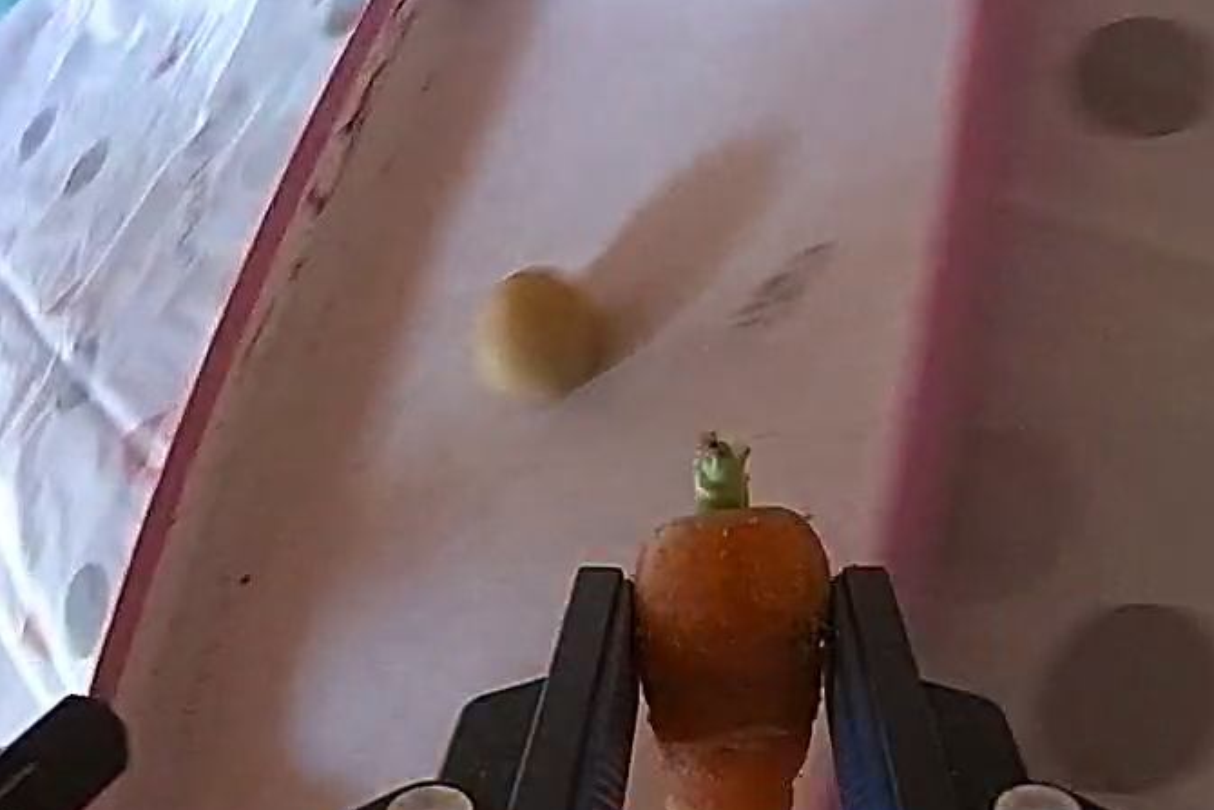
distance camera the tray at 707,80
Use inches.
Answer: The camera is separated from the tray at 707,80 by 10.3in.
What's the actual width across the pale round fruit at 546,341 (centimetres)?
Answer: The pale round fruit at 546,341 measures 2.7cm across.
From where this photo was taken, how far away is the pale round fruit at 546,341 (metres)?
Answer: The pale round fruit at 546,341 sits 0.223m from the camera.
